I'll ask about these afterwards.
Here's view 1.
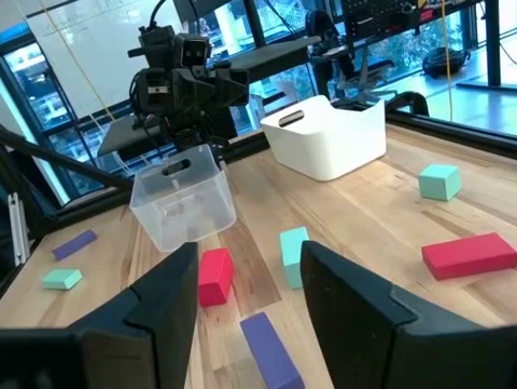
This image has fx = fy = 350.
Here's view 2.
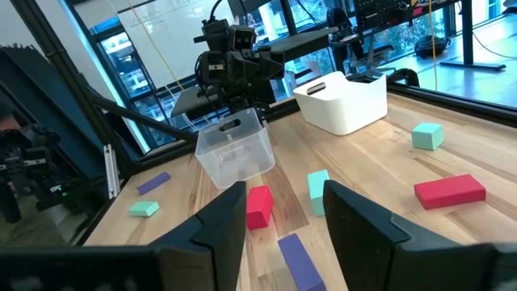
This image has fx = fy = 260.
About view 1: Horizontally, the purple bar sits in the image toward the left.
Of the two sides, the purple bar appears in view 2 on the left.
